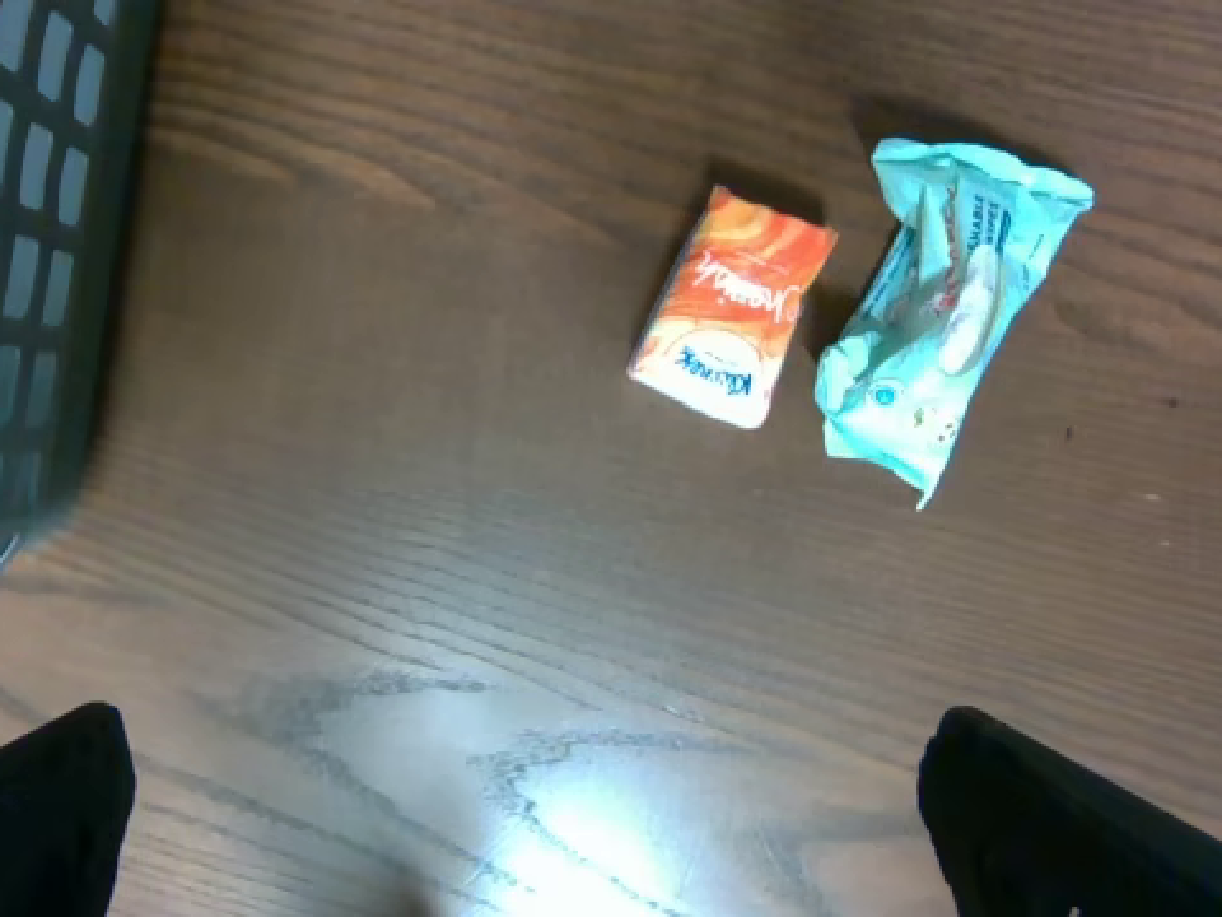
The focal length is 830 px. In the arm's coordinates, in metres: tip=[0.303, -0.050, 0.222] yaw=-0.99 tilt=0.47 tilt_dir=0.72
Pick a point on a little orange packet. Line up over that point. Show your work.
Little orange packet: pixel (711, 352)
Where the gripper would land: (562, 550)
Offset right in the image ≈ 0.052 m
Offset up in the image ≈ 0.074 m
Image right, in the arm's axes = (cos(yaw), sin(yaw)) = (cos(-0.99), sin(-0.99)) = (0.549, -0.836)
Image up, in the arm's axes = (-sin(yaw), cos(yaw)) = (0.836, 0.549)
Move = offset right × image right + offset up × image up = 0.052 × (0.549, -0.836) + 0.074 × (0.836, 0.549) = (0.090, -0.003) m
Target = tip + move = (0.303, -0.050) + (0.090, -0.003) = (0.393, -0.053) m
Length of the move = √(0.090² + (-0.003)²) = 0.090 m
Already lined up (within 0.02 m)? 0.090 ≥ 0.02, so no
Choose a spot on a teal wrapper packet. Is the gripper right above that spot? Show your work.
Teal wrapper packet: pixel (983, 207)
Where the gripper would land: (562, 550)
Offset right in the image ≈ 0.140 m
Offset up in the image ≈ 0.120 m
Image right, in the arm's axes = (cos(yaw), sin(yaw)) = (cos(-0.99), sin(-0.99)) = (0.549, -0.836)
Image up, in the arm's axes = (-sin(yaw), cos(yaw)) = (0.836, 0.549)
Move = offset right × image right + offset up × image up = 0.140 × (0.549, -0.836) + 0.120 × (0.836, 0.549) = (0.177, -0.051) m
Target = tip + move = (0.303, -0.050) + (0.177, -0.051) = (0.480, -0.101) m
Length of the move = √(0.177² + (-0.051)²) = 0.184 m
Lined up (within 0.02 m)? 0.184 ≥ 0.02, so no
